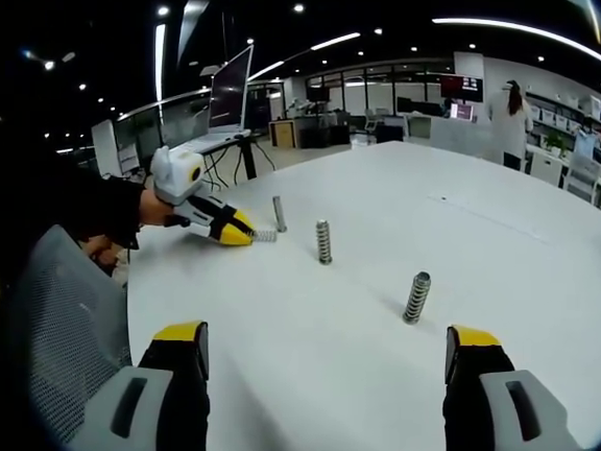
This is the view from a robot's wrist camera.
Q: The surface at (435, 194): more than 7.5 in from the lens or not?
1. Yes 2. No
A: 1
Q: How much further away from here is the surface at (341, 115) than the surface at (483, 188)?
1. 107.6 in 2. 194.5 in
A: 2
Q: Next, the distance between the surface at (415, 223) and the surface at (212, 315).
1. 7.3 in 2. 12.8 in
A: 2
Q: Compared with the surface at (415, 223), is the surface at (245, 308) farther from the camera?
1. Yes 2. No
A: 2
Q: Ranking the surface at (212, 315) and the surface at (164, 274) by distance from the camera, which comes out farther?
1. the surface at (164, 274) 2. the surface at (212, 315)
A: 1
